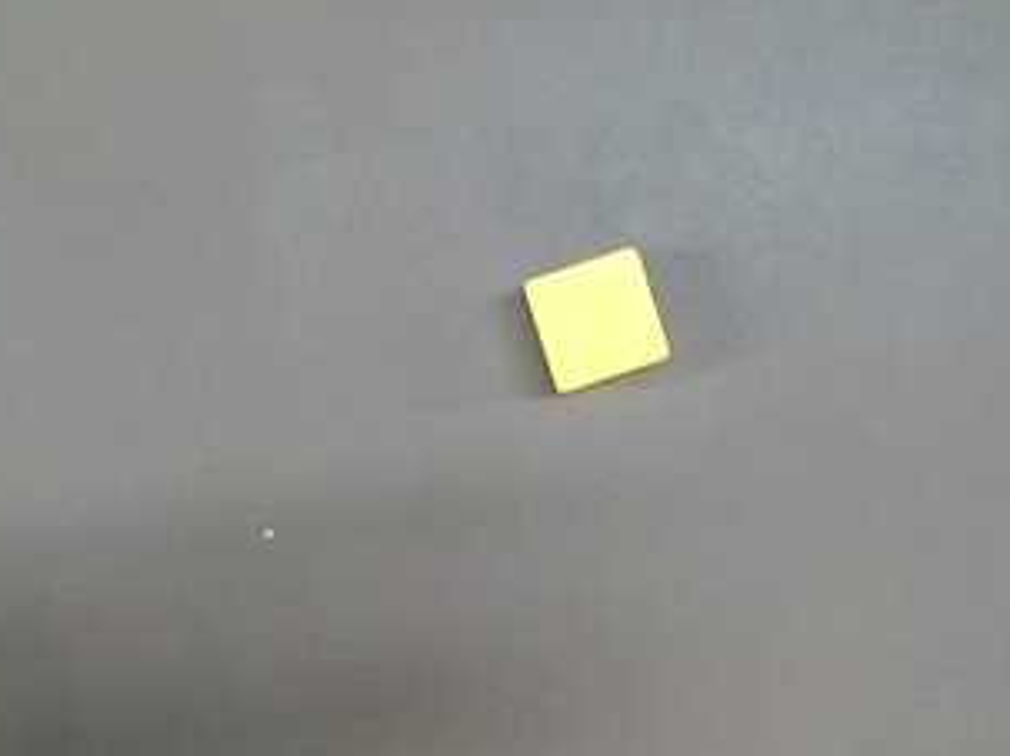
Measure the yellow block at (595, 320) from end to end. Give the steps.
Real size ~ 4.8 cm
Edges: (542, 338), (653, 301)
Apparent size = sqrt((653 - 542)**2 + (338 - 301)**2) = 117 px
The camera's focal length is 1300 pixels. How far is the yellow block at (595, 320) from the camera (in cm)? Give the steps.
Distance from the camera = focal length * real size / apparent size = 1300 * 4.8 / 117 = 53.3 cm
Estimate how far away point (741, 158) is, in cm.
56.5
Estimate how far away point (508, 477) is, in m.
0.591
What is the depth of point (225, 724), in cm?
61.3
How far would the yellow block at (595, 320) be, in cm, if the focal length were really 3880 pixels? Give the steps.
Distance from the camera = focal length * real size / apparent size = 3880 * 4.8 / 117 = 159.2 cm
